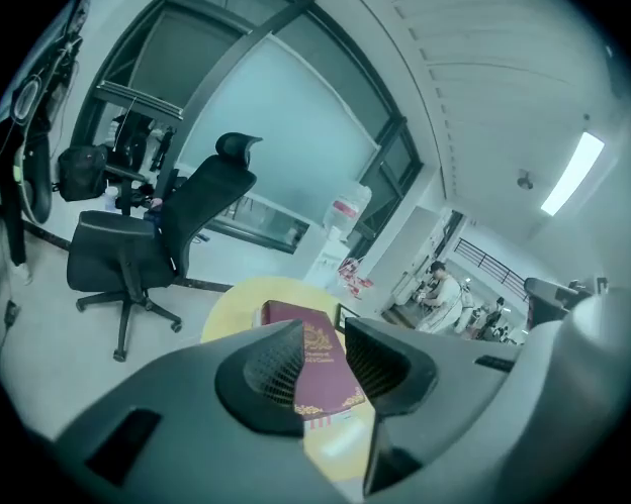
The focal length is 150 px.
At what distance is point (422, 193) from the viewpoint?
193.3cm

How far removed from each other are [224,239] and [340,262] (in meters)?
0.981

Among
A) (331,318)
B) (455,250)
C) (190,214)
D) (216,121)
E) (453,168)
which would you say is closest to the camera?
(331,318)

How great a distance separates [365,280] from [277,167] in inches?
70.92

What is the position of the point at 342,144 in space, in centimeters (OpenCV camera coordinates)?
(26.2, -106.9, 132.5)

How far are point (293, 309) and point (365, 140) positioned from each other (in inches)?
71.90

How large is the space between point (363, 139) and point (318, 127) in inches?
22.72

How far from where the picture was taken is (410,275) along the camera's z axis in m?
2.075

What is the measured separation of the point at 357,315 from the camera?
598 mm

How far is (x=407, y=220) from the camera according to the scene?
6.681 feet

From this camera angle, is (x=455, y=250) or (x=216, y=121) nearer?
(x=216, y=121)

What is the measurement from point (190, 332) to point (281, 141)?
154.0 cm

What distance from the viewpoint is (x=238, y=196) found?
588 millimetres

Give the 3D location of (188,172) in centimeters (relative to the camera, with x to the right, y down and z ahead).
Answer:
(-93.3, -57.6, 86.2)

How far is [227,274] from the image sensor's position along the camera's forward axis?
44.83 inches

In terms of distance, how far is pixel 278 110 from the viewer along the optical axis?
0.913 meters

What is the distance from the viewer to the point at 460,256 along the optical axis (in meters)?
5.739

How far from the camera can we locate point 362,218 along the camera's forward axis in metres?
2.371

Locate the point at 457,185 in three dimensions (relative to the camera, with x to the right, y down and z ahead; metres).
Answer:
(2.682, -1.251, 2.113)

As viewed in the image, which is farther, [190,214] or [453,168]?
[453,168]

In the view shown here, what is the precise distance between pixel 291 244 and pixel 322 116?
136.3 cm

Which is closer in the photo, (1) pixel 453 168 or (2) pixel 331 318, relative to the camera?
(2) pixel 331 318

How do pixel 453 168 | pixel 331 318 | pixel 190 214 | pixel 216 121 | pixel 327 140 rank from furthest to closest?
pixel 453 168 > pixel 327 140 > pixel 216 121 > pixel 190 214 > pixel 331 318
